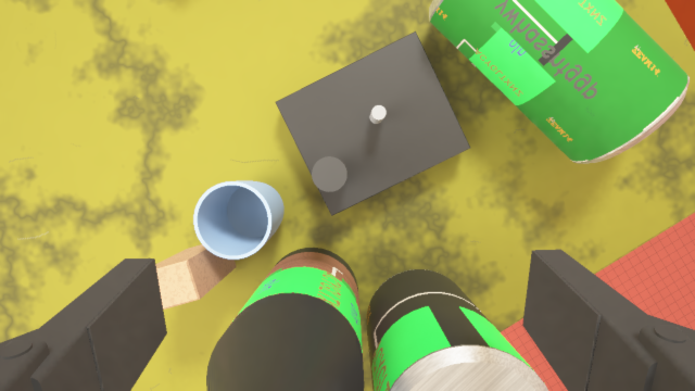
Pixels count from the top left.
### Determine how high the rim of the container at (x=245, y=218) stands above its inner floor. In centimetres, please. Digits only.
4.7

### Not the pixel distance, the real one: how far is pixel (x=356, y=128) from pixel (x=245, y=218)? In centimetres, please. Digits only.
8.8

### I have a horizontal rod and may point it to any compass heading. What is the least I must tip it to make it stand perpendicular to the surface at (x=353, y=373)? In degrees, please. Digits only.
27

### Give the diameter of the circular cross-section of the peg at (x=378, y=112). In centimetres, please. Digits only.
0.8

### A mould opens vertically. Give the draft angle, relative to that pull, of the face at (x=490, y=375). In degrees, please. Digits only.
90

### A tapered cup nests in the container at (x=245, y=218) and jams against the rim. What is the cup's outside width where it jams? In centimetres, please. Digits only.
3.6

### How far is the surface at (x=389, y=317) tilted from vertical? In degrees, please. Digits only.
0

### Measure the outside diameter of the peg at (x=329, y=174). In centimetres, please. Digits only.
1.5

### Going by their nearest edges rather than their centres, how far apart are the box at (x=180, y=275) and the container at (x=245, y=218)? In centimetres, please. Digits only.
0.5

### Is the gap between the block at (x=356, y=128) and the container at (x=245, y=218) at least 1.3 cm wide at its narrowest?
Yes.

